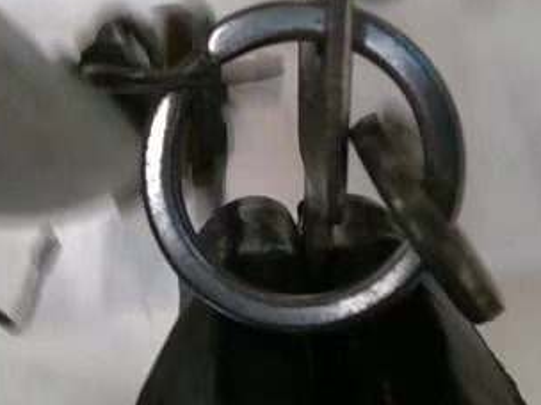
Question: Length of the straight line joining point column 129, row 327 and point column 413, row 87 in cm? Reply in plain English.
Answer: The distance is about 74.5 cm.

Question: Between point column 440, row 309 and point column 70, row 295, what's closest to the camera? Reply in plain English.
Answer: That's point column 440, row 309.

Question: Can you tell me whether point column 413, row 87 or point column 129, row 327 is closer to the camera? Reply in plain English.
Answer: It's point column 413, row 87.

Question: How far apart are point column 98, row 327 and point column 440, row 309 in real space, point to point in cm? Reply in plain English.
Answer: Around 76.1 cm, point to point.

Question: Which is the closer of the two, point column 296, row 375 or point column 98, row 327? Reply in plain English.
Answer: It looks like point column 296, row 375 is nearer.

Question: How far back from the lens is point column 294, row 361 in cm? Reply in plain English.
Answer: It's 6.6 cm away.

